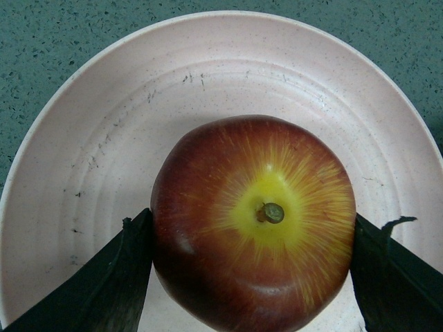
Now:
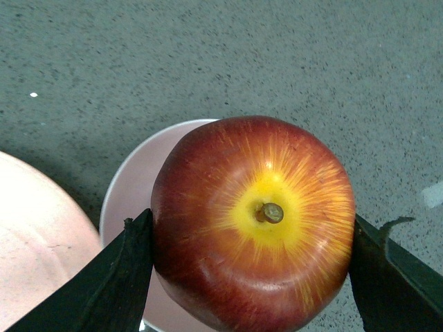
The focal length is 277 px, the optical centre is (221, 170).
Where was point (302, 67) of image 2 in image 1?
out of view
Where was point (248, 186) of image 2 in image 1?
moved
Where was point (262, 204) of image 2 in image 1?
moved
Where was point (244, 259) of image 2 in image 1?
moved
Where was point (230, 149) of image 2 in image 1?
moved
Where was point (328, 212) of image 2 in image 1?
moved
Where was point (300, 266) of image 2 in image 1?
moved
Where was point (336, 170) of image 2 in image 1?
moved
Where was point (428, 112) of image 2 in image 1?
out of view
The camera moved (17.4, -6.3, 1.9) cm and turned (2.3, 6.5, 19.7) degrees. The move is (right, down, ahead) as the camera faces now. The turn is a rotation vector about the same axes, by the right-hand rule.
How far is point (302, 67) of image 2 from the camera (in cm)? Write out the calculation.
In image 1: out of view, so can't triangulate
Depth by eye: about 24.4 cm
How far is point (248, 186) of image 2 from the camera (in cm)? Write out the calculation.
In image 1: it moved, so can't triangulate
Depth by eye: about 8.4 cm
